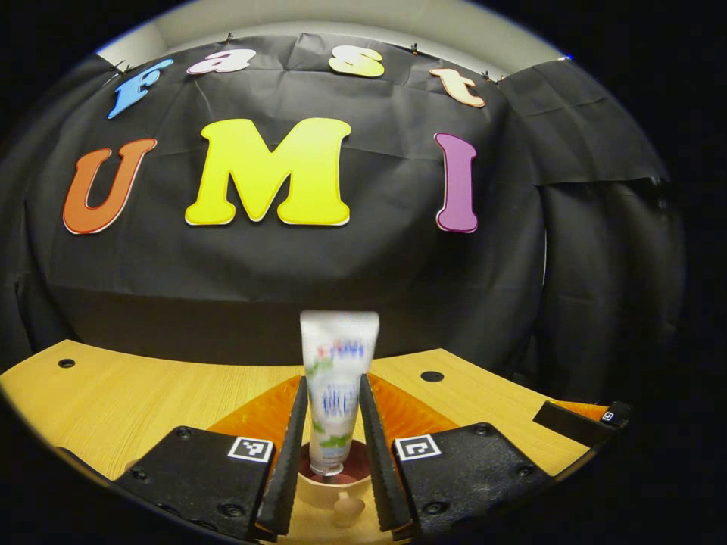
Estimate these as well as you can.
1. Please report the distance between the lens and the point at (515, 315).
In this image, the depth of the point at (515, 315) is roughly 663 millimetres.
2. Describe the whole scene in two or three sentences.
A black gripper with orange parts and square markers holds a white tube over a cup on a light wooden table. Behind the table hangs a black cloth backdrop with colorful letters spelling "Fast UMI". The view is a wide fisheye one with dark edges.
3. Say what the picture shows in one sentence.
A gripper holds a white tube above a cup on a wooden table, in front of a black backdrop decorated with colorful letters.
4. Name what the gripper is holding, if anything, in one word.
Tube
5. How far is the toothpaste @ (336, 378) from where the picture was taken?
Relative to the camera, the toothpaste @ (336, 378) sits at a depth of 117 millimetres.
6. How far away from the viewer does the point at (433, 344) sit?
The point at (433, 344) appears at a camera distance of 590 millimetres.
